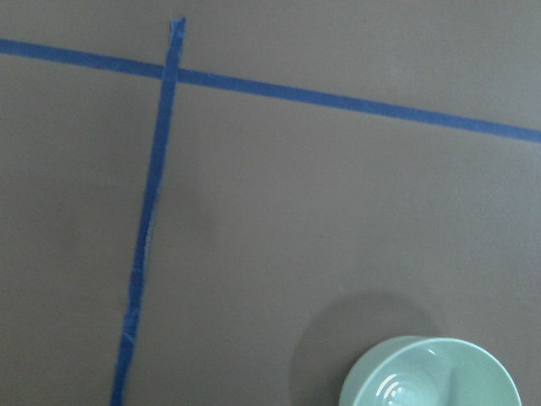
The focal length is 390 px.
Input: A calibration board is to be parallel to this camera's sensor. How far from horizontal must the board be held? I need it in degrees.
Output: 10°
